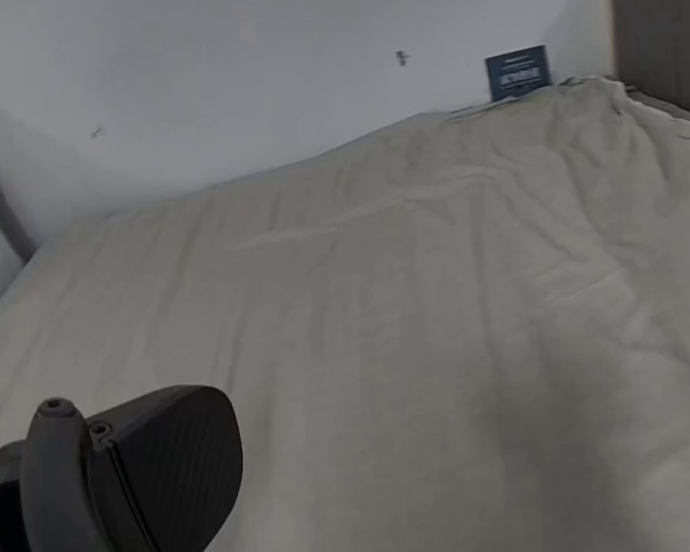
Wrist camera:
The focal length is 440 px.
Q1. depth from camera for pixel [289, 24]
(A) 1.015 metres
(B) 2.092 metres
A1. A

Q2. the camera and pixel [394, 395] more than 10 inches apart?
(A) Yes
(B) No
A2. A

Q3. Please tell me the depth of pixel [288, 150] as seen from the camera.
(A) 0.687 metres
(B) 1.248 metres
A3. B

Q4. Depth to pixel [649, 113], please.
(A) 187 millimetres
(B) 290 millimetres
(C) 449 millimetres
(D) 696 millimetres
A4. D

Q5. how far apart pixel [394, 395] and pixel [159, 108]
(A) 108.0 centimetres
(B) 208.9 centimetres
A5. A

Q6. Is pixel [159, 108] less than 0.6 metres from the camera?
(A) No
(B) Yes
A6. A

